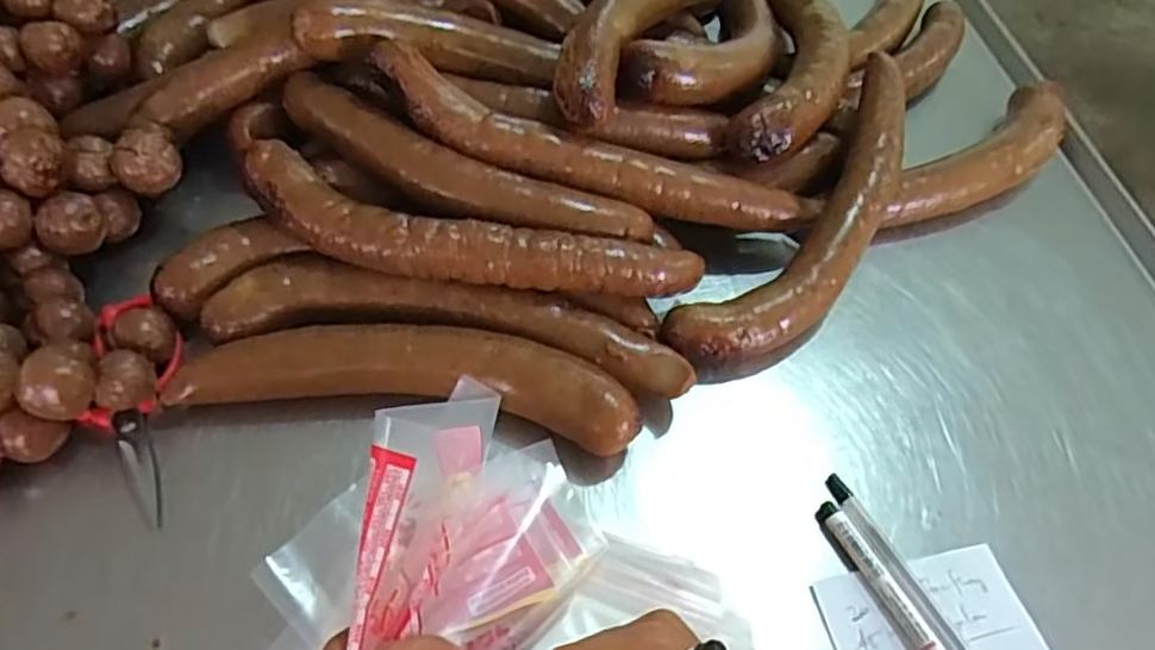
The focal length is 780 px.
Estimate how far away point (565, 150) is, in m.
0.470
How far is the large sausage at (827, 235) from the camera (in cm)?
52.0
